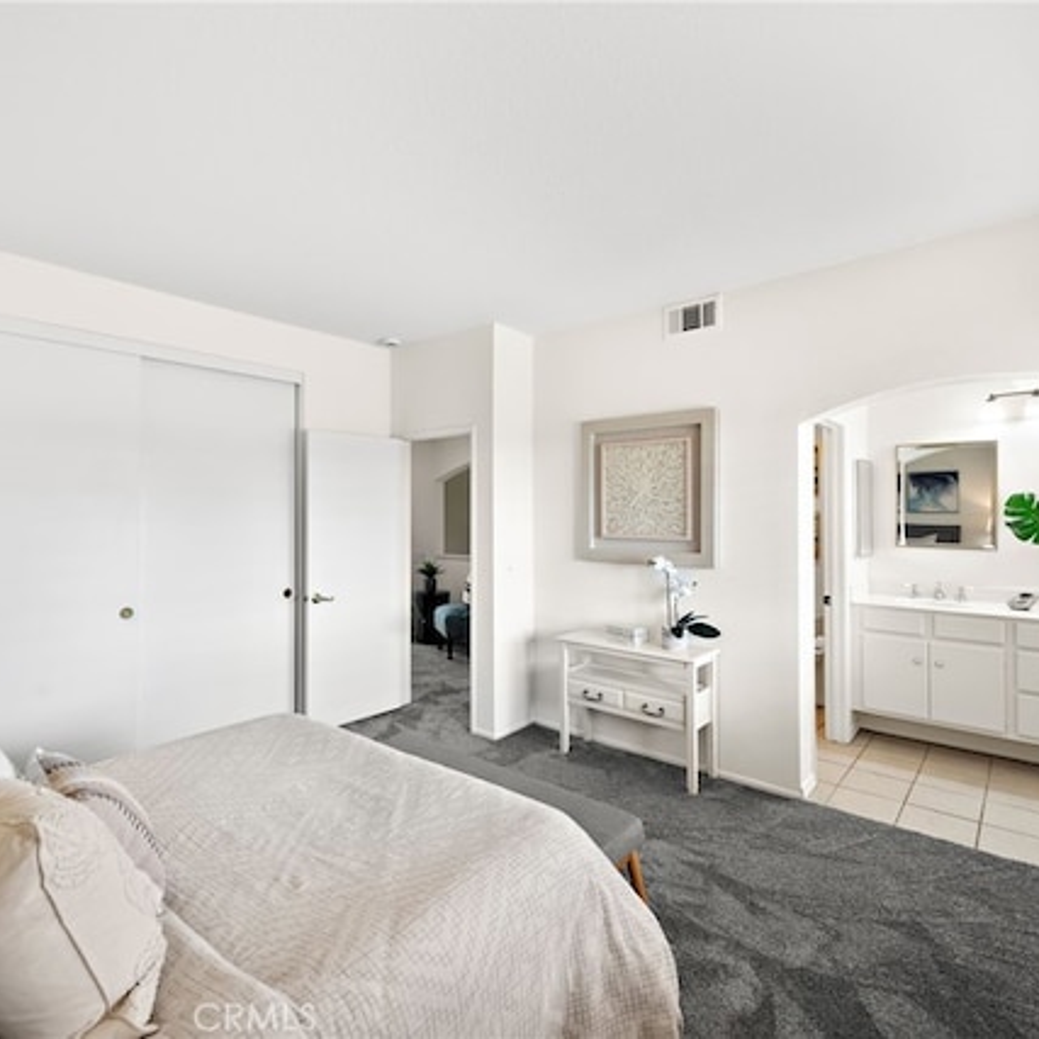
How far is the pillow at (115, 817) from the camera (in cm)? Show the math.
Edge pixels: (28, 759), (166, 876)
Real span ≈ 38.4 cm
Span in the image = √((166 − 28)² + (876 − 759)²) = 181 px
Focal length ≈ 610 px
Distance from the camera = focal length × real span / span in the image = 610 × 38.4 / 181 = 129.4 cm
